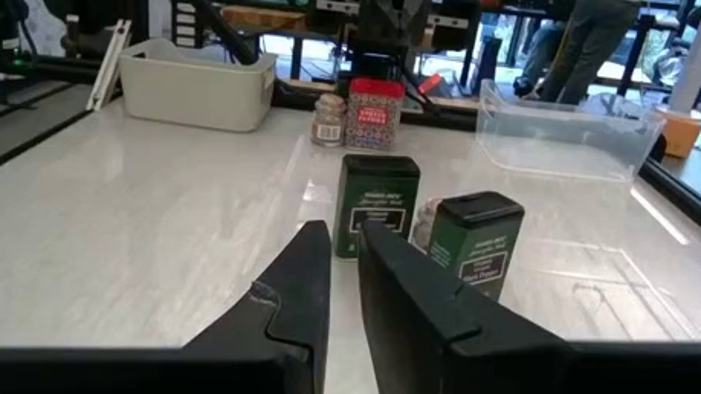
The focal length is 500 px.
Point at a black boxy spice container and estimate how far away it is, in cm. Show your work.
Position in the image: (381, 177)
Endpoints: (338, 204), (413, 210)
Apparent size = √((413 - 338)² + (210 - 204)²) = 75 px
Actual size ≈ 6.0 cm
Depth = focal length · actual size / apparent size = 500 · 6.0 / 75 = 40.0 cm
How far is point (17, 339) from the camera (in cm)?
30.0
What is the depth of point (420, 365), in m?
0.067
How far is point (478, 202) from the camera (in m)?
0.346
